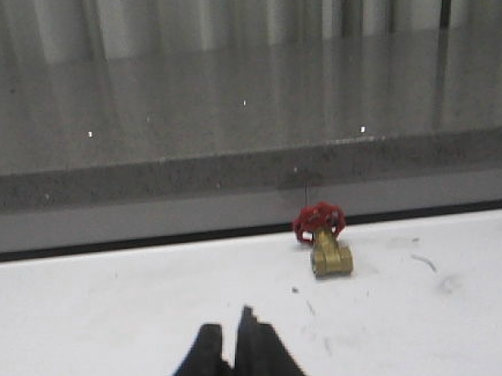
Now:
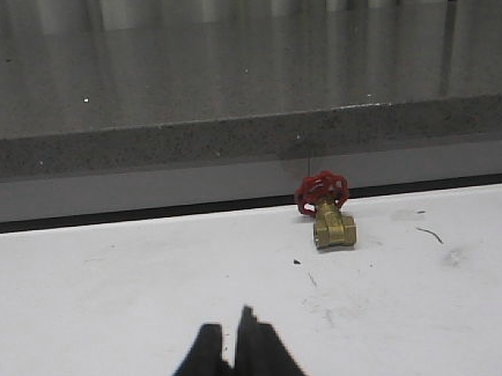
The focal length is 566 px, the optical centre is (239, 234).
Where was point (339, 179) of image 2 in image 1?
[335, 210]
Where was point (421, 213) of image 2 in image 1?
[416, 241]
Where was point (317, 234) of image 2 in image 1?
[315, 263]
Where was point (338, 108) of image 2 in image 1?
[333, 141]
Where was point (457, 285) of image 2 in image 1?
[450, 313]
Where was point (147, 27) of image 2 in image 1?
[147, 56]
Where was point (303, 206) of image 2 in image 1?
[301, 235]
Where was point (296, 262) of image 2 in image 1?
[295, 290]
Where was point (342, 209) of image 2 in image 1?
[339, 238]
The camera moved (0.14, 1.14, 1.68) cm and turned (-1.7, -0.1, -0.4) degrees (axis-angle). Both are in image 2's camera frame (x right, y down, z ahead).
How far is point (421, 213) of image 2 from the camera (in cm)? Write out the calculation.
Match in image 1: (416, 241)
Lens distortion: small
Corrected for the turn = (416, 241) rotated by (1.7, 0.1, 0.4) degrees = (417, 225)
Parallax in y = 225 - 213 = 12 px
Pixels from centre = 225 - 234 = -9 px
Depth = (focal length * move down - pixels from centre * move ahead) / parallax = (566 * 1.14 - (-9) * 1.68) / 12 = (645.24 - (-15.12)) / 12 = 660.36 / 12 = 55.0 cm
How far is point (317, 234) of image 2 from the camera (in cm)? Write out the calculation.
Match in image 1: (315, 263)
Lens distortion: small
Corrected for the turn = (315, 263) rotated by (1.7, 0.1, 0.4) degrees = (316, 247)
Parallax in y = 247 - 234 = 13 px
Pixels from centre = 247 - 234 = 13 px
Depth = (focal length * move down - pixels from centre * move ahead) / parallax = (566 * 1.14 - 13 * 1.68) / 13 = (645.24 - 21.84) / 13 = 623.4 / 13 = 48.0 cm
